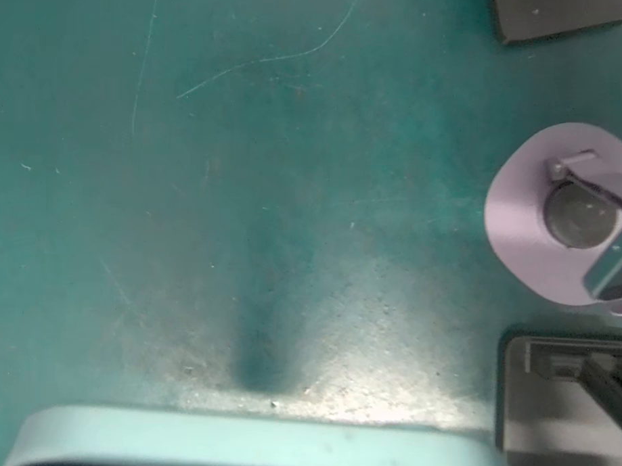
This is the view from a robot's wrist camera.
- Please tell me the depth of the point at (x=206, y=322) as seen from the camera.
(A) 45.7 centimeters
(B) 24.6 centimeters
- (B) 24.6 centimeters
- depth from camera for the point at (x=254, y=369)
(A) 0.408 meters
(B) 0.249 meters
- (B) 0.249 meters
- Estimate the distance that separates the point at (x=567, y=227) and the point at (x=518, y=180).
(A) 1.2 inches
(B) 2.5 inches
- (A) 1.2 inches
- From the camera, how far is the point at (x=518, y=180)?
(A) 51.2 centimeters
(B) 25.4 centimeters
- (B) 25.4 centimeters
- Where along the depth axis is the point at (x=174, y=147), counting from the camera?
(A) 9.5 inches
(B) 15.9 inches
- (A) 9.5 inches
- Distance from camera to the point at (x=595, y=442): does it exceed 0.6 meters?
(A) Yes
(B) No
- (B) No
